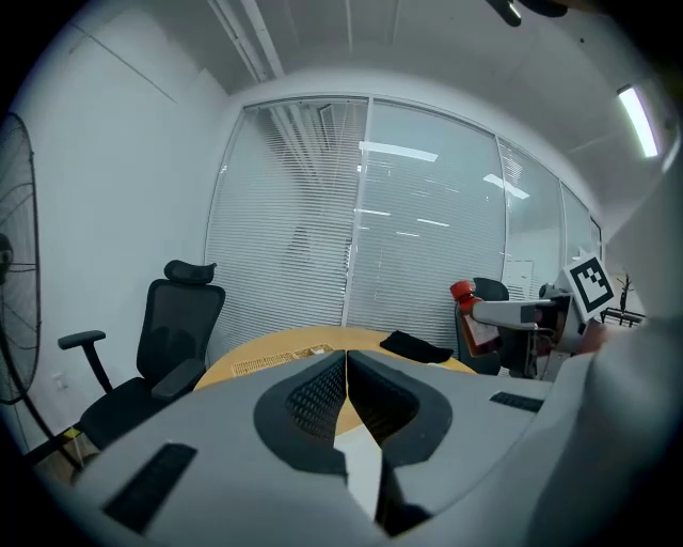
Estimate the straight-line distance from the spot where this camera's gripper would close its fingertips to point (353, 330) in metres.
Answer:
0.81

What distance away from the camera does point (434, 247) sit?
2.898 feet

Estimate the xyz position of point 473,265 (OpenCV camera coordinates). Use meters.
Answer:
(0.845, -0.047, 0.873)

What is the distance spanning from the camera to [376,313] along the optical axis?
91.9cm

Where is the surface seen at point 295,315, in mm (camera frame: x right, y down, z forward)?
(-289, 263, 944)

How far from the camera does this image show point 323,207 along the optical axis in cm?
90.9

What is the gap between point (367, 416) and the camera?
0.07 metres

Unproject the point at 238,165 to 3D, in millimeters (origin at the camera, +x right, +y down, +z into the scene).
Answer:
(-757, -786, 924)

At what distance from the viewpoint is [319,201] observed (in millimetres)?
908

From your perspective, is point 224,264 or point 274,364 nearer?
point 274,364

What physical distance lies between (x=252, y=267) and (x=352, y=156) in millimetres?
948

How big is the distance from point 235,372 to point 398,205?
103.4 centimetres

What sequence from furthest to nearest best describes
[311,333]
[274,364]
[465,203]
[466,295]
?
[465,203]
[311,333]
[274,364]
[466,295]

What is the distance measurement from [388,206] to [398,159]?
338mm

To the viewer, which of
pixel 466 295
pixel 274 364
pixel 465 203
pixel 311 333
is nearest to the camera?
pixel 466 295

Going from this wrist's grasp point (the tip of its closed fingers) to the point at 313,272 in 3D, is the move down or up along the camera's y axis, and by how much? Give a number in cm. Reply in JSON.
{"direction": "up", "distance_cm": 5.2}

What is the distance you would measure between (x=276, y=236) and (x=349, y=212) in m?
0.46

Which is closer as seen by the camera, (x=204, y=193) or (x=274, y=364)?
(x=274, y=364)

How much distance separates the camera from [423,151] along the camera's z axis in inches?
33.57

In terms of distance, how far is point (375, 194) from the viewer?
88.9 cm

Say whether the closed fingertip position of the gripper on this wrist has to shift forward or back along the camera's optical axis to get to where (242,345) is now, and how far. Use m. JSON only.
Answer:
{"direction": "forward", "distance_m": 0.430}

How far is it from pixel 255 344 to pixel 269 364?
286 millimetres

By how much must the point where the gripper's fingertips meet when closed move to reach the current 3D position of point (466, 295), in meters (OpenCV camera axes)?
(0.161, -0.023, 0.076)

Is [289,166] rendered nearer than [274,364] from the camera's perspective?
No

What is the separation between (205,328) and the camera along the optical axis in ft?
2.09

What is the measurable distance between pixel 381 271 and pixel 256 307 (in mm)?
812

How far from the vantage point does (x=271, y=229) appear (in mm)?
930
